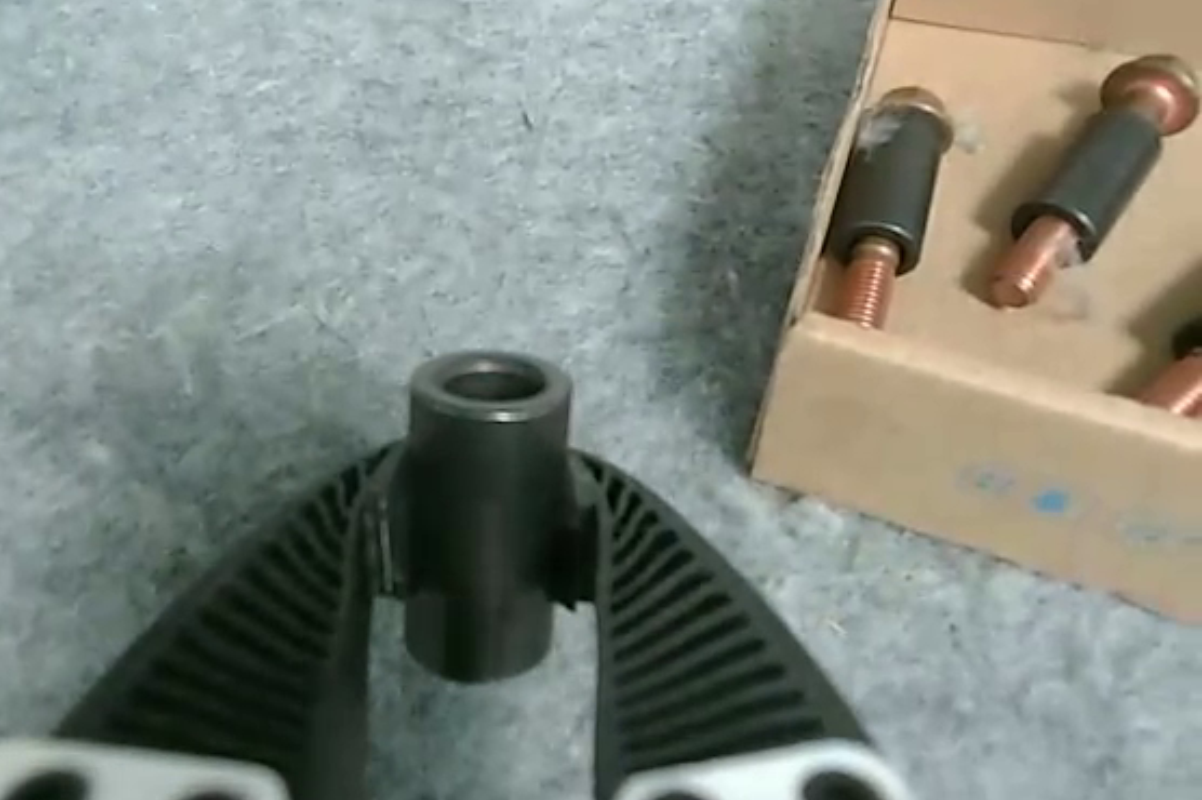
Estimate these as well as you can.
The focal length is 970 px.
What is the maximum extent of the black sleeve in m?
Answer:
About 0.040 m, I think.
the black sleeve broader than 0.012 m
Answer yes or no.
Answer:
yes
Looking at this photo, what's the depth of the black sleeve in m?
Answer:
Somewhere near 0.114 m.
